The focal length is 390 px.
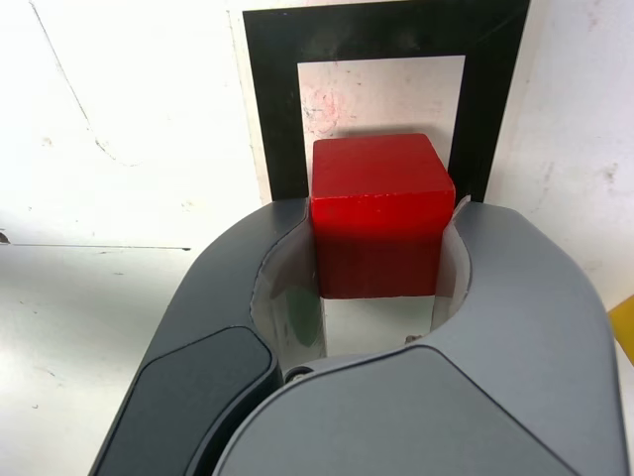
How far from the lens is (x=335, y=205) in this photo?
107mm

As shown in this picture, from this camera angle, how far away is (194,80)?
15.4 centimetres

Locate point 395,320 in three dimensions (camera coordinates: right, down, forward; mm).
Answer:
(49, 49, 231)

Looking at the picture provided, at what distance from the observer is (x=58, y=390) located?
331mm

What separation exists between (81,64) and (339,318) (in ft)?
0.590

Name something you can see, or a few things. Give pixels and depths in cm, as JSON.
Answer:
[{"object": "red cube", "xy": [380, 211], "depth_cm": 10.7}]

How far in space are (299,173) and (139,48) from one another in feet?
0.262

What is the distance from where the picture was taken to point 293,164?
17.2 centimetres

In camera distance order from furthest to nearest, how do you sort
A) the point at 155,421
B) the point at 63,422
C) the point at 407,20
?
the point at 63,422
the point at 407,20
the point at 155,421

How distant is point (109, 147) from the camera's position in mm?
177

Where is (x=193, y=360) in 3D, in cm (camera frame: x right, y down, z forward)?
(-2.2, 2.2, 7.0)

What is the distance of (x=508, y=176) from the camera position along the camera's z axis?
166mm

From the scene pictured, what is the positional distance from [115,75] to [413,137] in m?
0.121

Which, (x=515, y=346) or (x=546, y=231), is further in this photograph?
(x=546, y=231)

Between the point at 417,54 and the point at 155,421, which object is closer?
the point at 155,421

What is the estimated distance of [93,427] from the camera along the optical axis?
0.374 meters

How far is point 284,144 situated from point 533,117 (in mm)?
100

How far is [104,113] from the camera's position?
0.166 m
